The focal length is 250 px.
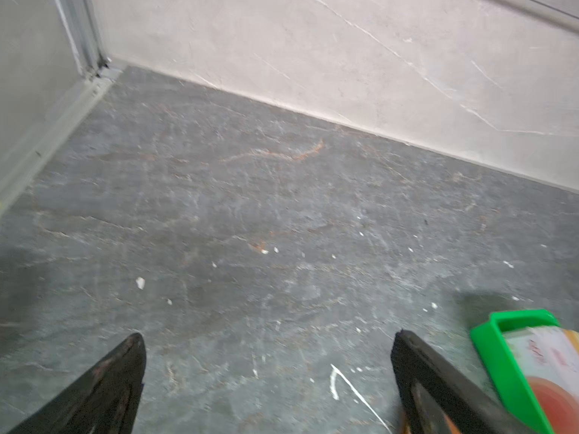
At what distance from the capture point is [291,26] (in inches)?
14.86

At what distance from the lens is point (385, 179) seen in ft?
1.390

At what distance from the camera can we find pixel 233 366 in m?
0.228

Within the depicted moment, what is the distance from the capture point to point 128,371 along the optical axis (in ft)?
0.261

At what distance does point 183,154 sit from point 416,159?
407mm

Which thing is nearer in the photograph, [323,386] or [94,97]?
[323,386]

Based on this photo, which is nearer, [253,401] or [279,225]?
[253,401]

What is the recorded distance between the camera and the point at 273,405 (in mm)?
223

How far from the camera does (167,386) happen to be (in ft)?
0.679

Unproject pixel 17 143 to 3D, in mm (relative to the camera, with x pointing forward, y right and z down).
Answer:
(312, -369, -93)

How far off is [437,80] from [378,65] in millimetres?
106

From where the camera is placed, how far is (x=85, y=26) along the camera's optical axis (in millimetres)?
356

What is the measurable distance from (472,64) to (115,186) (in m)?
0.552

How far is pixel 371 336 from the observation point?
0.920 feet

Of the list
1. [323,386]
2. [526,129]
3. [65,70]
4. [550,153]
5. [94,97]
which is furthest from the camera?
[550,153]

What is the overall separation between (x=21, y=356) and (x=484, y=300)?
491 mm

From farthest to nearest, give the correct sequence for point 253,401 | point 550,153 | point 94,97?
point 550,153, point 94,97, point 253,401

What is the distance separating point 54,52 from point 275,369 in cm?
50.5

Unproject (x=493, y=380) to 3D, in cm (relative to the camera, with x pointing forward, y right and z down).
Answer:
(29.3, 21.7, 16.3)

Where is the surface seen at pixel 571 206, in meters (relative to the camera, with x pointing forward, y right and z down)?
(0.543, 0.559, -0.021)

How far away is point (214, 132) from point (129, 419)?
0.348 metres

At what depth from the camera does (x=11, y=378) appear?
0.180m

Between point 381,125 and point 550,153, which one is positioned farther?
point 550,153
